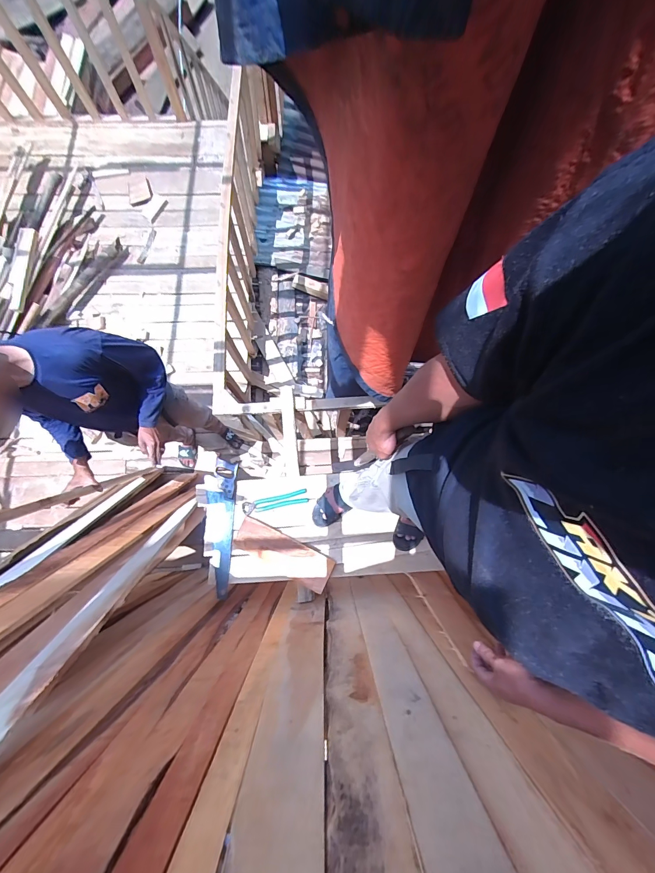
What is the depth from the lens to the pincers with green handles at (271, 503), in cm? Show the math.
Edges: (242, 508), (305, 494)
True span parallel to the image plane ≈ 24.8 cm
Apparent span = √((305 - 242)² + (508 - 494)²) = 65 px
Focal length ≈ 350 px
Distance = focal length · true span / apparent span = 350 · 24.8 / 65 = 133.5 cm
